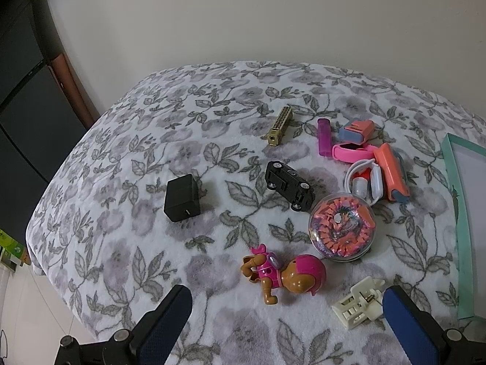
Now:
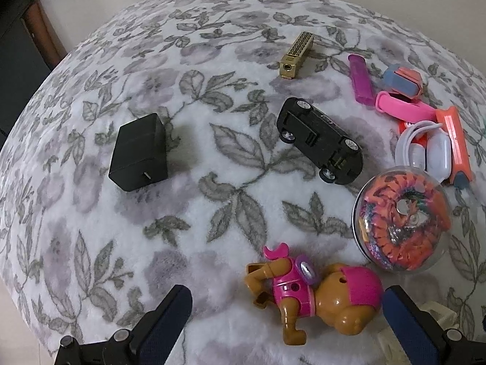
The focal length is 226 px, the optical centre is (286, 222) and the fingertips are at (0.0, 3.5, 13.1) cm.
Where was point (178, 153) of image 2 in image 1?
[206, 199]
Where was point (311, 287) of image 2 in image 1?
[278, 270]
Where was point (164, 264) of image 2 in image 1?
[198, 263]
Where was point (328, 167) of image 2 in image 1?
[295, 201]
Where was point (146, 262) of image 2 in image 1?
[186, 262]
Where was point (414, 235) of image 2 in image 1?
[347, 234]
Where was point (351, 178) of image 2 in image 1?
[309, 206]
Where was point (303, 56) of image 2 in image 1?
[284, 127]
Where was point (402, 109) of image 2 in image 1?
[348, 156]
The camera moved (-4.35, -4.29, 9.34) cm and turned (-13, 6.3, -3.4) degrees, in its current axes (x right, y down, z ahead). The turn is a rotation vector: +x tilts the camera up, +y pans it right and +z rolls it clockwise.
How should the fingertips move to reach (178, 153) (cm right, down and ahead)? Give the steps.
Match in image 1: (206, 199)
Lens distortion: too large to triangulate
Depth ≈ 15.7 cm
Right of the camera ≈ -8.4 cm
Down from the camera ≈ -5.4 cm
Offset = (right, down, depth) − fingertips = (-8.4, -5.4, 15.7) − (0.0, 3.5, 13.1) = (-8.4, -8.9, 2.6) cm
Would closing now pinch that exact spot? no
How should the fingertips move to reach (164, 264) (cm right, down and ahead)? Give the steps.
Match in image 1: (198, 263)
Lens distortion: large, but it has little effect on this depth
Without the rotation = (198, 263) rotated by (13, -6.3, 3.4) degrees = (168, 206)
Disparity in y = 206 − 264 = -58 px
Pixels from centre = 206 − 222 = -16 px
Depth = (focal length × move down − pixels from centre × move ahead) / disparity = (226 × (-4.29) − (-16) × 9.34) / (-58) = (-969.54 − (-149.44)) / (-58) = -820.1 / (-58) = 14.1 cm
Right of the camera ≈ -8.5 cm
Down from the camera ≈ 3.0 cm
Offset = (right, down, depth) − fingertips = (-8.5, 3.0, 14.1) − (0.0, 3.5, 13.1) = (-8.5, -0.5, 1.0) cm
Would closing now pinch that exact spot? no
